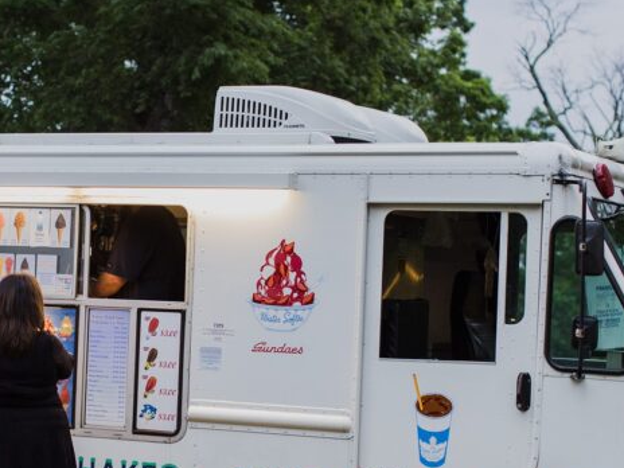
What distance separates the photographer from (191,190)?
28.9 feet

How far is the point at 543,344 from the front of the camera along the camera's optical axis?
8059mm

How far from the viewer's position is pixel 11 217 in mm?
9205

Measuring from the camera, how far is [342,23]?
70.3 feet

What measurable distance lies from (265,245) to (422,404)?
3.96 ft

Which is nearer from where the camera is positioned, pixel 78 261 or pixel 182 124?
pixel 78 261

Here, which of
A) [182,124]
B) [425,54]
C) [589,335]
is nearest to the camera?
[589,335]

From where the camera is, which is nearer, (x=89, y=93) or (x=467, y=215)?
(x=467, y=215)

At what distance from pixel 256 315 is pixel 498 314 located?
1315mm

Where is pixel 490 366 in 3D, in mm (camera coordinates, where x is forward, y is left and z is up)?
(8158, -888, -664)

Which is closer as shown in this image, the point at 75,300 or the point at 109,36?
the point at 75,300

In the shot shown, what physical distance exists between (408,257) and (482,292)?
0.46 metres

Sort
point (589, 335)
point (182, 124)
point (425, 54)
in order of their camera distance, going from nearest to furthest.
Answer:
point (589, 335), point (182, 124), point (425, 54)

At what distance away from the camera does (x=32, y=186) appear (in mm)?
9106

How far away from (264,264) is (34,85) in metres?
12.7

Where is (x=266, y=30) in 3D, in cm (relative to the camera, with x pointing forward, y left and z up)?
(1900, 53, 239)

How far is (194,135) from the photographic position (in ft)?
29.2

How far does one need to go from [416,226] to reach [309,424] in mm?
1169

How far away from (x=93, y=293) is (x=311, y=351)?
134cm

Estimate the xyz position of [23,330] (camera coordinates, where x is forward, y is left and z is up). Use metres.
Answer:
(7.87, 1.42, -0.48)

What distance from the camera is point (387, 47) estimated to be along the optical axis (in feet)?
72.2

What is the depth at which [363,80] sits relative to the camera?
68.3ft

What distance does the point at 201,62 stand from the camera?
58.9 feet
